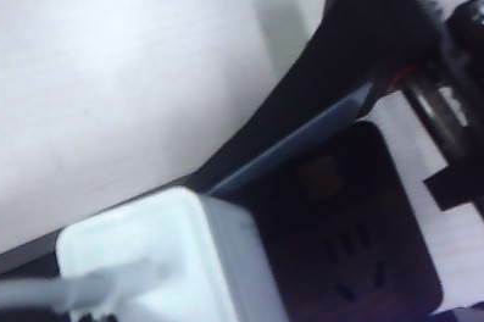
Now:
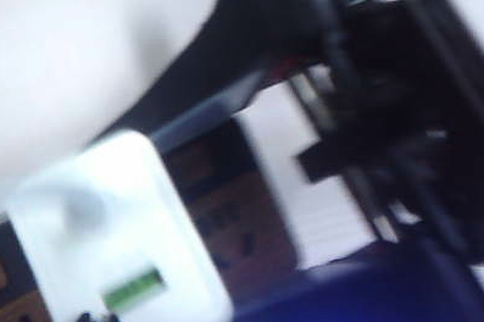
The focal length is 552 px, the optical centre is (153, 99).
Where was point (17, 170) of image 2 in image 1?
[114, 166]
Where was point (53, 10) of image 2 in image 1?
out of view
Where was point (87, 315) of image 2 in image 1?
on the gripper
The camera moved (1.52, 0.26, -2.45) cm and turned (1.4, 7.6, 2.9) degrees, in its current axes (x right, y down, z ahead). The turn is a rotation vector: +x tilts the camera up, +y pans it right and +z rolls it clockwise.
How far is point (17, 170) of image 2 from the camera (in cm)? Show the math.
In image 1: (114, 166)
Lens distortion: small
Corrected for the turn = (114, 166) rotated by (-1.4, -7.6, -2.9) degrees = (43, 185)
Parallax in x = 43 - 17 = 26 px
Pixels from centre = 43 - 153 = -110 px
Depth = (focal length * move right - pixels from centre * move ahead) / parallax = (552 * 1.52 - (-110) * (-2.45)) / 26 = (839.04 - 269.5) / 26 = 569.54 / 26 = 21.9 cm
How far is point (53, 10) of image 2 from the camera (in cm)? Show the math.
In image 1: out of view, so can't triangulate
Depth by eye: about 22.6 cm
